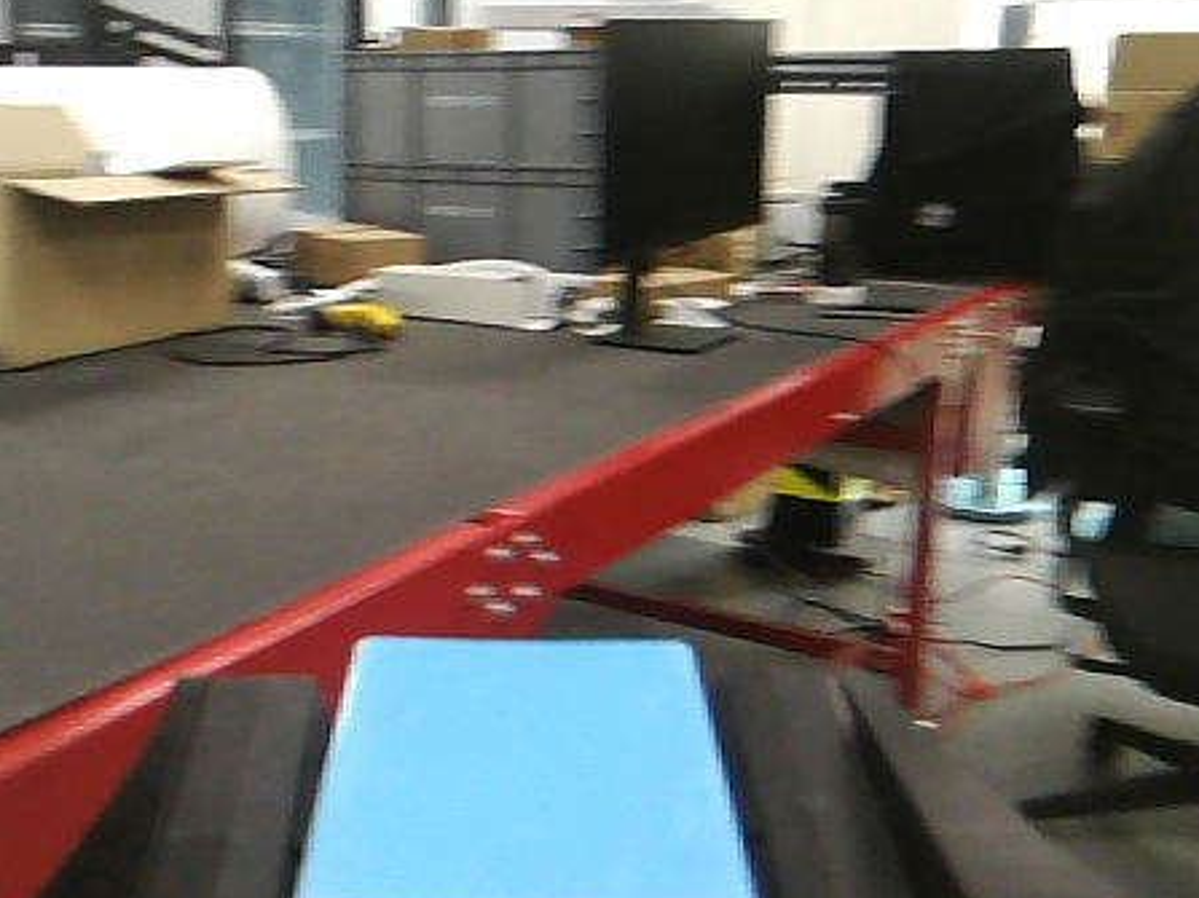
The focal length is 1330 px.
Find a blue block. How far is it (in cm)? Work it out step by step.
Location: (529, 789)
Edge pixels: (301, 867), (747, 867)
Size in the image = 747 − 301 = 446 px
True size ≈ 2.9 cm
Depth = focal length × true size / size in the image = 1330 × 2.9 / 446 = 8.6 cm
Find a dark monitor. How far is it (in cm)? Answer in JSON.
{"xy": [685, 146], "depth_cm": 176.2}
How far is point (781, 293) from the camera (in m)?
2.205
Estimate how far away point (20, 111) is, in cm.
193.1
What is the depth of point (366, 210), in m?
2.503
